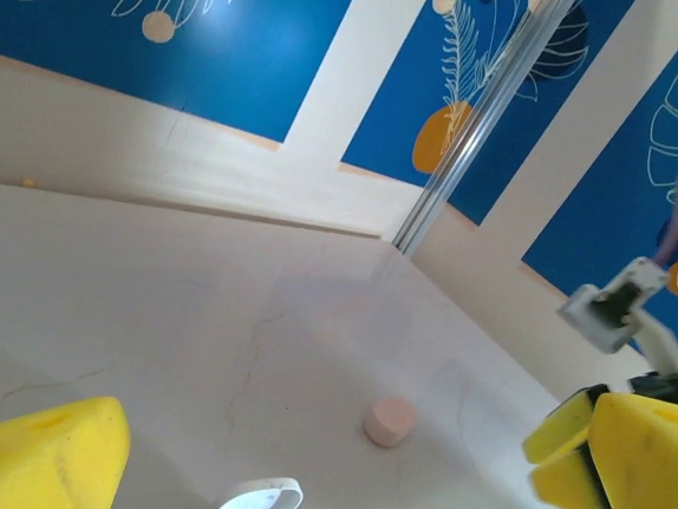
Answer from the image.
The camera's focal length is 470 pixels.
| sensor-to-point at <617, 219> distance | 0.751 m |
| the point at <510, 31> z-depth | 0.843 m |
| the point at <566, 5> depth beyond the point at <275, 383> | 0.372 m |
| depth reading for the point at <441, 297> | 0.858 m |
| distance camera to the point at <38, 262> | 0.436 m |
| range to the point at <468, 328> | 0.796 m |
